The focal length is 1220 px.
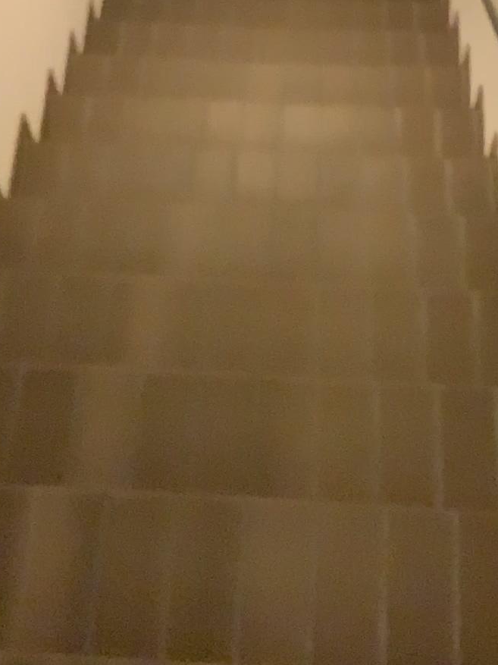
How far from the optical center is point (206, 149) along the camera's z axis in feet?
10.3

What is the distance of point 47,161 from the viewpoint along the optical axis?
3.07m

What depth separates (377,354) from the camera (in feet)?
7.78

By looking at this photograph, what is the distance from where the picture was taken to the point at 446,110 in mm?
3380

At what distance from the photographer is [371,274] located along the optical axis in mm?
2611

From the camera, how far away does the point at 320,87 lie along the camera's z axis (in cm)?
351

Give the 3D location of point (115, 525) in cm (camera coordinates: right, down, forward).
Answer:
(-21, 30, 195)

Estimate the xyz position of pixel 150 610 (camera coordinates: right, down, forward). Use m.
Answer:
(-0.14, 0.40, 1.80)

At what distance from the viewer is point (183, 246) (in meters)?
2.71

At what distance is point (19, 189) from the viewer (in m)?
2.92

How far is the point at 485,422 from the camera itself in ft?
7.15

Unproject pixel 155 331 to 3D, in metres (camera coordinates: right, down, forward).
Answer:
(-0.18, 0.00, 2.43)
